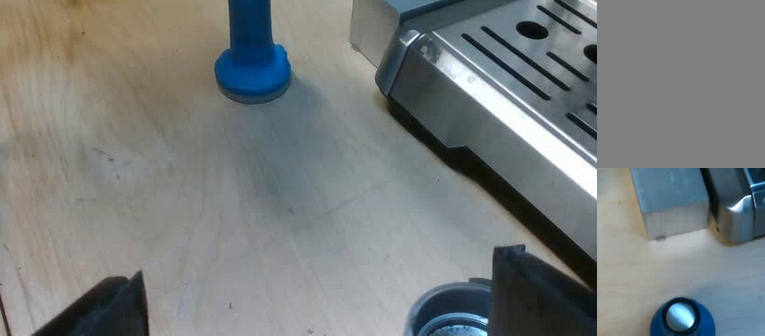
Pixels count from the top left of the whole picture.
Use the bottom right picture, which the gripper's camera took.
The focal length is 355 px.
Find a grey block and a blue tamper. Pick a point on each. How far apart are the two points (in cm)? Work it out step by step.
Grey block: at (667, 183), depth: about 26.2 cm
Blue tamper: at (681, 330), depth: about 21.5 cm
Offset across the image: about 10.4 cm
Depth offset = 26.2 - 21.5 = 4.7 cm
Straight-line distance = sqrt(offset across the image^2 + depth offset^2) = sqrt(10.4^2 + 4.7^2) = 11.4 cm
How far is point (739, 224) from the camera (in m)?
0.273
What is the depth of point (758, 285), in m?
0.299
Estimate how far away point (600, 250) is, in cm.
29.8
